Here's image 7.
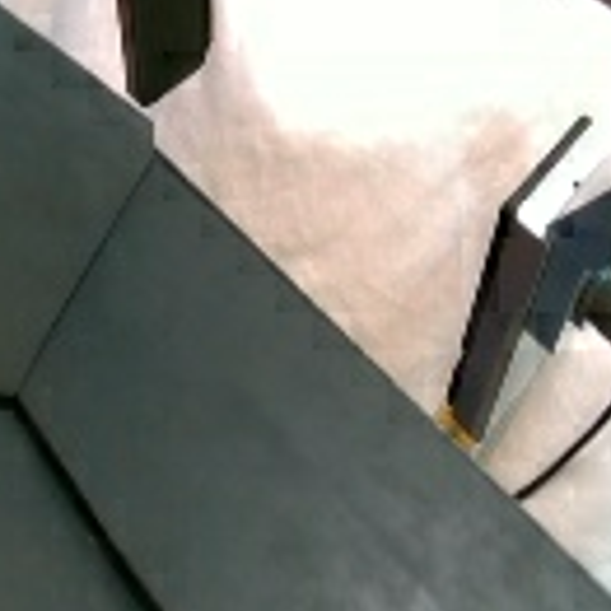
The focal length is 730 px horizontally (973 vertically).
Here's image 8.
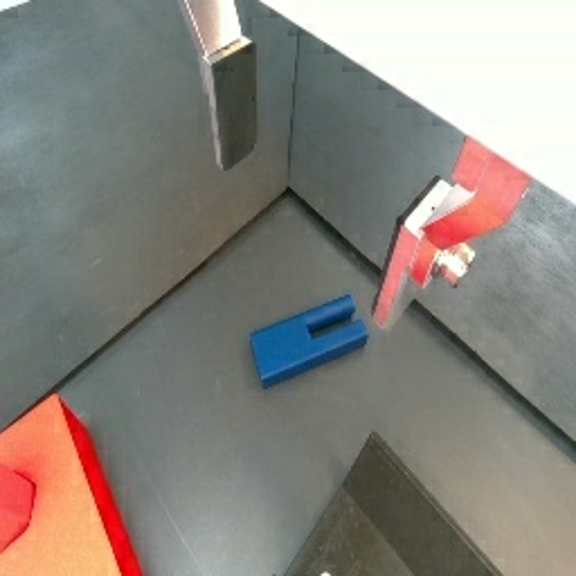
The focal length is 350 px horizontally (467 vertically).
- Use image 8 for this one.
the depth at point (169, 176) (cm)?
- I'd say 33.7 cm.
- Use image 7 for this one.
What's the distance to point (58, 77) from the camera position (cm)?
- Depth: 53.8 cm.
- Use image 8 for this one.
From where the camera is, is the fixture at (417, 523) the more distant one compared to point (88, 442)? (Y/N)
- N
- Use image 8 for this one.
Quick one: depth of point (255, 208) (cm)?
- It's about 38.6 cm away.
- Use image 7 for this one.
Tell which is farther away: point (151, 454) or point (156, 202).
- It's point (156, 202).
